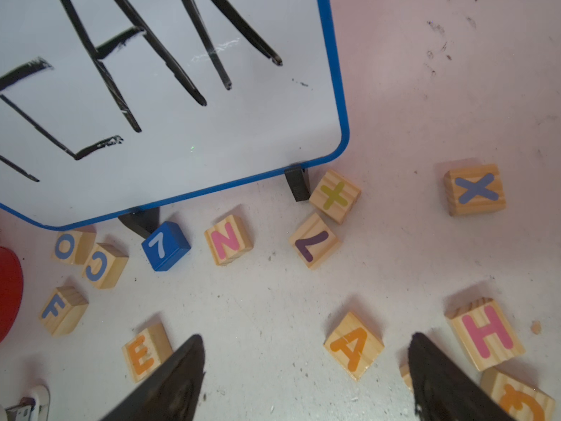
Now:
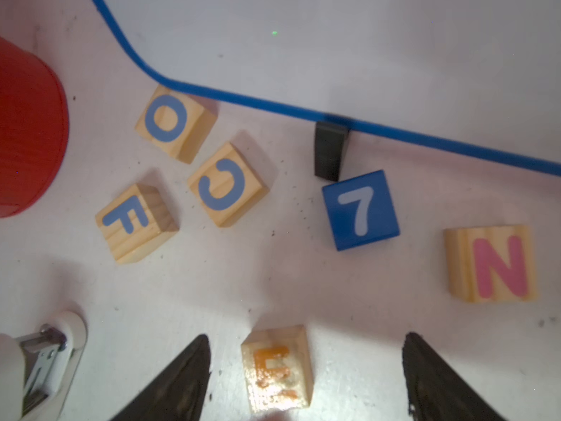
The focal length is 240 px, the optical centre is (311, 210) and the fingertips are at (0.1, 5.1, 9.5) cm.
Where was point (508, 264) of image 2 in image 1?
[228, 237]
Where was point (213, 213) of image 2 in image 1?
[94, 283]
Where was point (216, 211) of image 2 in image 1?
[96, 281]
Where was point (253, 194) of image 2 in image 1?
[113, 263]
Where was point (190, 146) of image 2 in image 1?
[81, 254]
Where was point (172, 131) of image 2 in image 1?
[69, 251]
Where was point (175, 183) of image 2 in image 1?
[81, 278]
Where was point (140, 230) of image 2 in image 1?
[61, 311]
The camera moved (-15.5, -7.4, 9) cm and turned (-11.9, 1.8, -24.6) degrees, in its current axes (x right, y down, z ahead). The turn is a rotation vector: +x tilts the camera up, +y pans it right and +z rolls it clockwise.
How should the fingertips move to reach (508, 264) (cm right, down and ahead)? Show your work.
In image 1: (228, 237)
Lens distortion: small
Without the rotation = (228, 237) rotated by (11.9, -1.8, 24.6) degrees = (225, 149)
Disparity in x = 225 − 508 = -283 px
Pixels from centre = 225 − 311 = -86 px
Depth = (focal length × move right − pixels from centre × move ahead) / disparity = (240 × (-15.5) − (-86) × 9) / (-283) = (-3720 − (-774)) / (-283) = -2946 / (-283) = 10.4 cm
Right of the camera ≈ 8.6 cm
Down from the camera ≈ 2.2 cm
From the fingertips = (right, down, depth) − fingertips = (8.6, 2.2, 10.4) − (0.1, 5.1, 9.5) = (8.5, -2.9, 0.9) cm
Would the fingertips close on that exact spot? no
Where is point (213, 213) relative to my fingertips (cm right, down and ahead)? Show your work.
In image 1: (94, 283)
Lens distortion: small
Without the rotation = (94, 283) rotated by (11.9, -1.8, 24.6) degrees = (80, 134)
Disparity in x = 80 − 213 = -133 px
Pixels from centre = 80 − 311 = -231 px
Depth = (focal length × move right − pixels from centre × move ahead) / disparity = (240 × (-15.5) − (-231) × 9) / (-133) = (-3720 − (-2079)) / (-133) = -1641 / (-133) = 12.3 cm
Right of the camera = (x − centre x) × depth / focal length = (213 − 311) × 12.3 / 240 = -5.0 cm
Down from the camera = (y − centre y) × depth / focal length = (213 − 210) × 12.3 / 240 = 0.2 cm
From the fingertips = (right, down, depth) − fingertips = (-5.0, 0.2, 12.3) − (0.1, 5.1, 9.5) = (-5.1, -4.9, 2.8) cm
Would the fingertips close on that exact spot? no
